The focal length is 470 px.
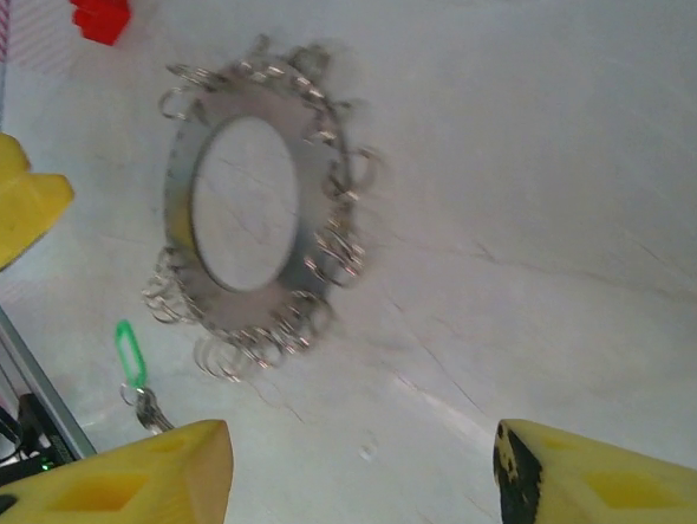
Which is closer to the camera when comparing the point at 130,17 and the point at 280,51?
the point at 280,51

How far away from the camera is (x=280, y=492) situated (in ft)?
0.72

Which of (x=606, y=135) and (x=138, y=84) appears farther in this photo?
(x=138, y=84)

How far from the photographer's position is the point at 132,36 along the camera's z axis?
29.9cm

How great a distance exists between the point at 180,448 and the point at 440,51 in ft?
0.48

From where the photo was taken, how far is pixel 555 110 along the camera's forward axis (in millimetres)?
136

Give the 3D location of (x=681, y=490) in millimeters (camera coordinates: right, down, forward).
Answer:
(46, 31, 62)

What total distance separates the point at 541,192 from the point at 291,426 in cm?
14.8

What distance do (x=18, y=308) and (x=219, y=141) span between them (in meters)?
0.36

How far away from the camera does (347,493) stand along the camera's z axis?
0.628 feet

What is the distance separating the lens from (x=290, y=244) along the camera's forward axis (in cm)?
21.0

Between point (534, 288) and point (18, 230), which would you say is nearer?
point (534, 288)

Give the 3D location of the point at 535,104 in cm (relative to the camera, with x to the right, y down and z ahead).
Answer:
(5.7, -4.8, 14.0)

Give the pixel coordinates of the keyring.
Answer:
(248, 301)

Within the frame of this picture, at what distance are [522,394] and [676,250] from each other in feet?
0.20

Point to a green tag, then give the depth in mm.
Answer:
(129, 356), 311 mm

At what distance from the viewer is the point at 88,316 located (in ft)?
1.16

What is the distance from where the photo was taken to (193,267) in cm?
26.1

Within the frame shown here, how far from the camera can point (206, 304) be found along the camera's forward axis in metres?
0.25
